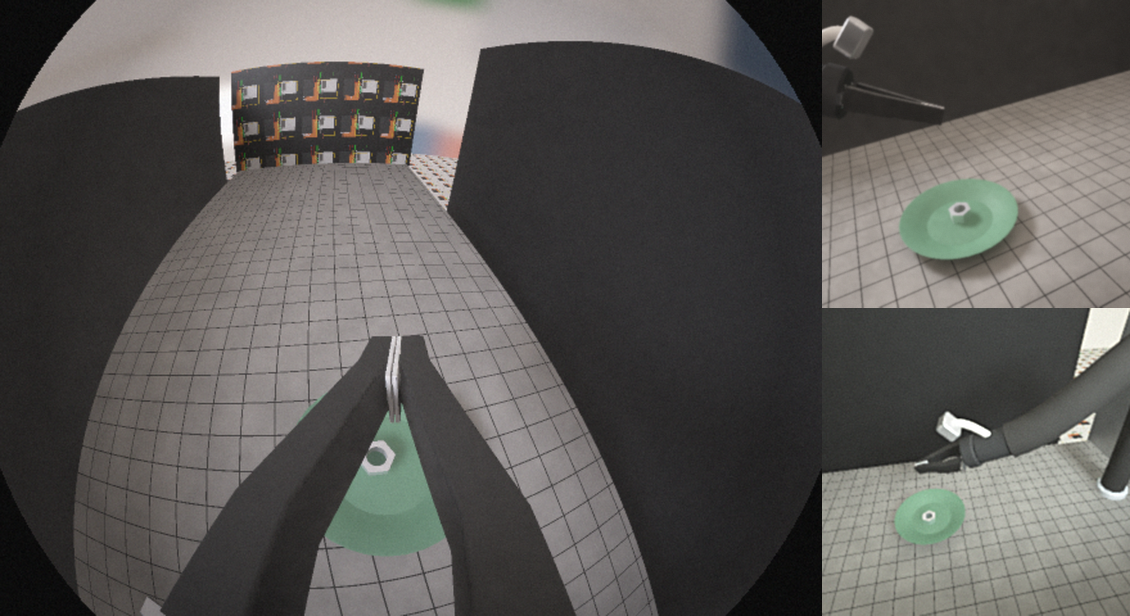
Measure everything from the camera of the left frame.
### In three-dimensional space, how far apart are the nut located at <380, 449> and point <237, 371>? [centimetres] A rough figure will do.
About 21 cm, straight-line.

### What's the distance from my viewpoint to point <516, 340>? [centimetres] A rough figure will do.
Point <516, 340> sits about 40 cm away.

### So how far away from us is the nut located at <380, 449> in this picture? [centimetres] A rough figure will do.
25 cm or so.

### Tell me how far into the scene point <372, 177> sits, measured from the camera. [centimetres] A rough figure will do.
About 87 cm from the camera.

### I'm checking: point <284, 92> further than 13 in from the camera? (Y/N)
Y

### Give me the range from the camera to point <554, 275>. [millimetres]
Point <554, 275> sits about 650 mm away.

